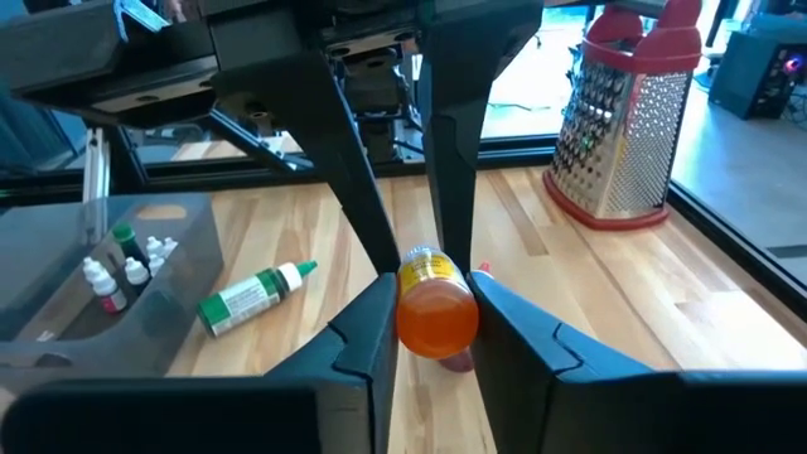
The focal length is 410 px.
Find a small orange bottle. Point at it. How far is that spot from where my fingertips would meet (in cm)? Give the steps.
Where the fingertips would meet: at (440, 292), depth ≈ 10.9 cm
Small orange bottle: at (435, 310), depth ≈ 9.0 cm
Forward = object depth − fingertip depth = 9.0 − 10.9 = -1.9 cm
Right of the fingertips ≈ -0.3 cm
Down from the fingertips ≈ 0.1 cm
Distance = √(forward² + right² + down²) = √((-1.9)² + (-0.3)² + 0.1²) = 1.9 cm
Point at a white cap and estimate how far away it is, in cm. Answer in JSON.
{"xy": [135, 270], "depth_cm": 40.1}
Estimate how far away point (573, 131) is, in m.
0.499
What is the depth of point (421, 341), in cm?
9.1
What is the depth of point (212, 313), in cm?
36.3
